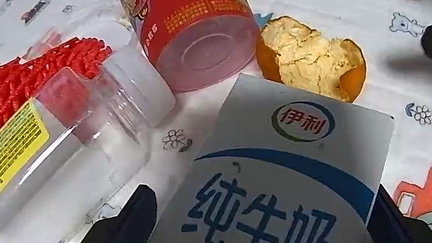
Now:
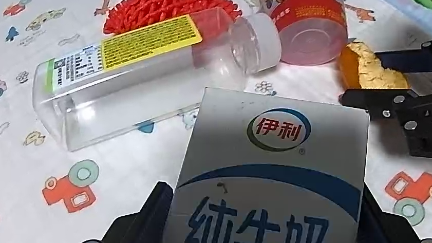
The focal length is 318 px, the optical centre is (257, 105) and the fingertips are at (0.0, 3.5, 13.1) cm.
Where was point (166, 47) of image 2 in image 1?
[15, 165]
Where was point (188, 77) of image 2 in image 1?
[79, 164]
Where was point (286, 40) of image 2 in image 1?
[173, 66]
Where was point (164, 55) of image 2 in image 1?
[17, 176]
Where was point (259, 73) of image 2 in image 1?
[162, 122]
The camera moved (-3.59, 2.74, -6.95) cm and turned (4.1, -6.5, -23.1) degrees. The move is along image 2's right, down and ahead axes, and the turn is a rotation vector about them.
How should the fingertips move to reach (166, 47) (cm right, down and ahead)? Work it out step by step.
Same point in image 1: (15, 165)
Lens distortion: too large to triangulate
Estimated depth ~ 17.7 cm
Right of the camera ~ -5.3 cm
Down from the camera ~ -3.4 cm
Offset = (right, down, depth) - fingertips = (-5.3, -3.4, 17.7) - (0.0, 3.5, 13.1) = (-5.3, -6.9, 4.6) cm
Between the fingers? no
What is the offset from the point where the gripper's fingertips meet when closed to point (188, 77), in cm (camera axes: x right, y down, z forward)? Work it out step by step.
Same point in image 1: (79, 164)
Lens distortion: too large to triangulate
Estimated depth ~ 20.7 cm
Right of the camera = (x - centre x) * depth / focal length = (188 - 257) * 20.7 / 318 = -4.5 cm
Down from the camera = (y - centre y) * depth / focal length = (77 - 105) * 20.7 / 318 = -1.8 cm
Offset = (right, down, depth) - fingertips = (-4.5, -1.8, 20.7) - (0.0, 3.5, 13.1) = (-4.5, -5.3, 7.6) cm
Between the fingers? no
